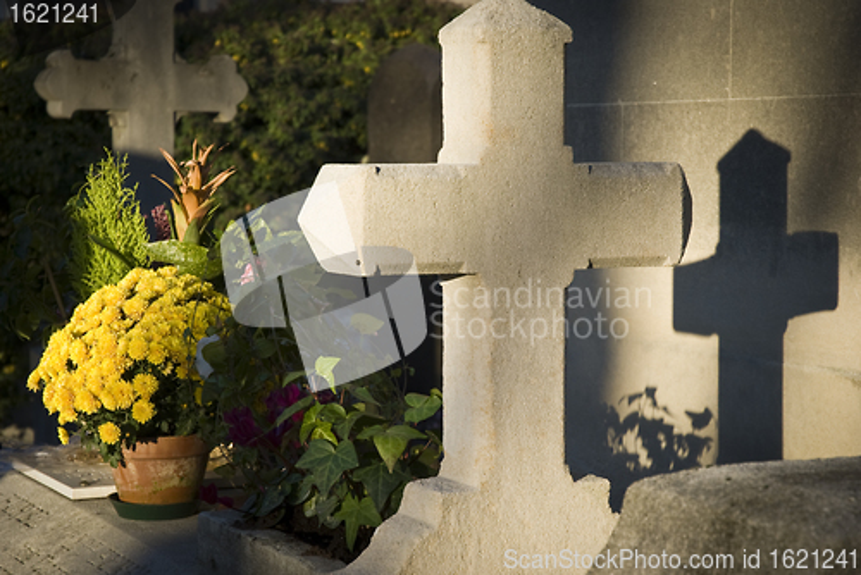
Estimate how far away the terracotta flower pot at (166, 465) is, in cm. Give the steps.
Endpoints: (111, 469), (205, 469)
Real size ≈ 30.5 cm
Apparent size = 205 - 111 = 94 px
Focal length ≈ 1020 px
Distance = focal length * real size / apparent size = 1020 * 30.5 / 94 = 331.0 cm
